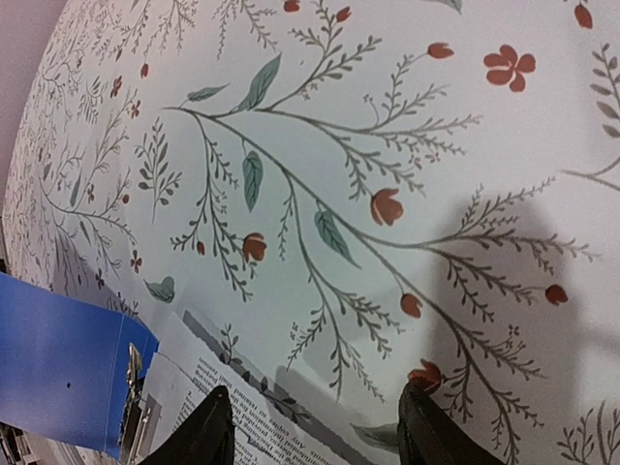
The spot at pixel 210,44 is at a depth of 14.4 cm.
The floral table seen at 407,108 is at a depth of 9.8 cm.
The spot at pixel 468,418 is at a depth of 8.5 cm.
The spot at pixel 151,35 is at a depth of 17.6 cm.
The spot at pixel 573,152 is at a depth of 7.3 cm.
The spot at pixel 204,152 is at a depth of 14.1 cm.
